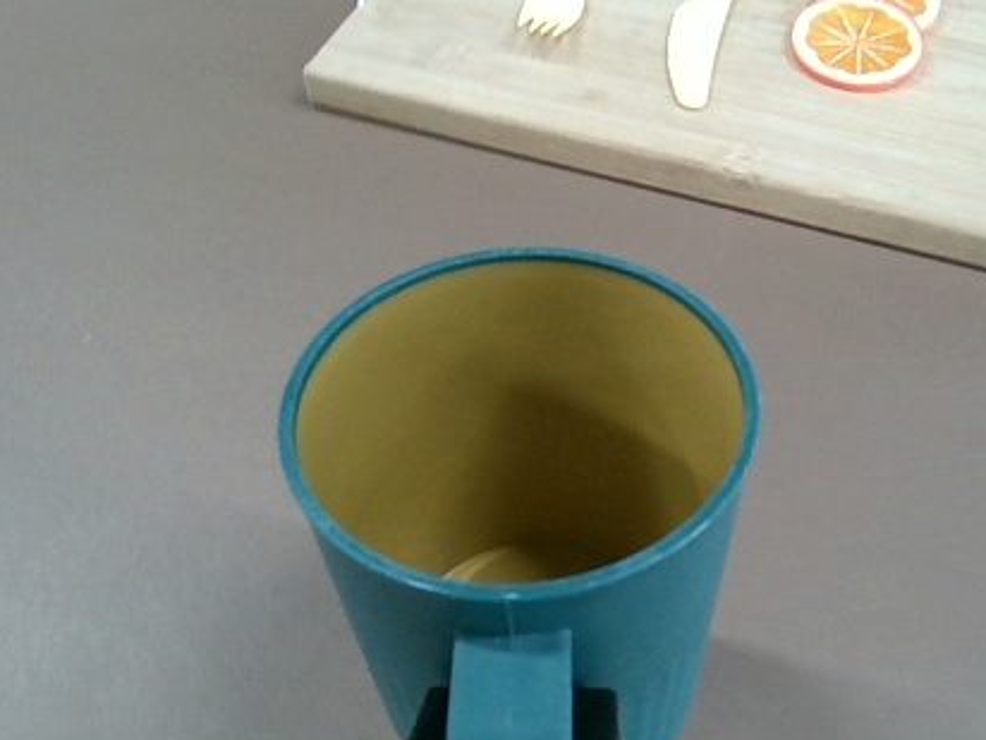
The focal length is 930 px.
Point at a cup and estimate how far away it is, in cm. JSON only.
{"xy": [518, 432], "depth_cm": 20.5}
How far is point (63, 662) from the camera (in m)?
0.257
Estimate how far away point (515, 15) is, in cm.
41.5
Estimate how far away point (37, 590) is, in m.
0.269
